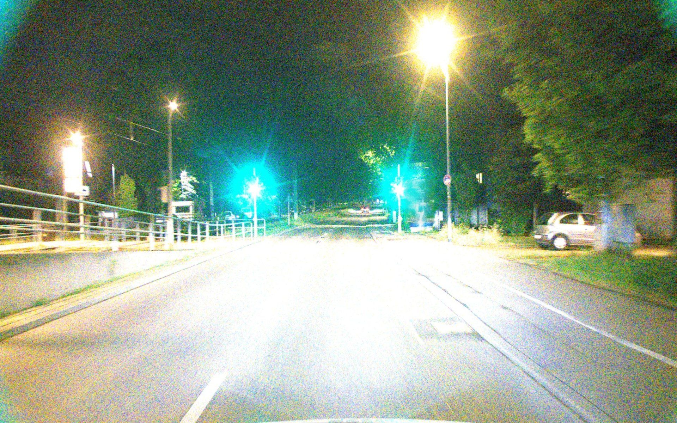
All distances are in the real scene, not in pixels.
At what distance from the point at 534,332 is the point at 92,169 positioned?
247 feet

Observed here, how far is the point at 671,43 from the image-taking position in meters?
7.61

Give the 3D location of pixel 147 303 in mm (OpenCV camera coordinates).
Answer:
(-3274, 1521, 9501)

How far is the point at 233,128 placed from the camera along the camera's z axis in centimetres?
6429

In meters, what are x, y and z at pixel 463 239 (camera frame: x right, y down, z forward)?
(4.94, 1.23, 23.47)

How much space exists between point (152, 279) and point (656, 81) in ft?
32.8

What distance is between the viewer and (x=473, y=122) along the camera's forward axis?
183 feet

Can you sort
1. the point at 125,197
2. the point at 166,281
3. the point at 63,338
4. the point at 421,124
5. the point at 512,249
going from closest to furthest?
the point at 63,338
the point at 166,281
the point at 512,249
the point at 421,124
the point at 125,197

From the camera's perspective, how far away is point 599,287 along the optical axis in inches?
406

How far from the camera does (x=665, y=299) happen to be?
8461 millimetres

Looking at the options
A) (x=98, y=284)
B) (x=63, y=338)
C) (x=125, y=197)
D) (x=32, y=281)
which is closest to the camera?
(x=63, y=338)

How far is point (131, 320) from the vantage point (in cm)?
789

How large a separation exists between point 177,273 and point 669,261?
10555mm

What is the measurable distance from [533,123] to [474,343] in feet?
17.7

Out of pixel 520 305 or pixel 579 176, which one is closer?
pixel 520 305

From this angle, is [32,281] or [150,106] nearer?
[32,281]

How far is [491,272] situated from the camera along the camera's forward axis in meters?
13.0

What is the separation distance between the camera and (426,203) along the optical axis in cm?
3527

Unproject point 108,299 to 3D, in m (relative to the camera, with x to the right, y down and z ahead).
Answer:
(-4.03, 1.49, 9.74)

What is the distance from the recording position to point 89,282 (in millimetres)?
10380

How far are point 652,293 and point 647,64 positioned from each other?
3.66 meters

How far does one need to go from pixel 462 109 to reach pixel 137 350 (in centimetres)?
5293

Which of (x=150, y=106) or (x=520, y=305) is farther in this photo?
(x=150, y=106)
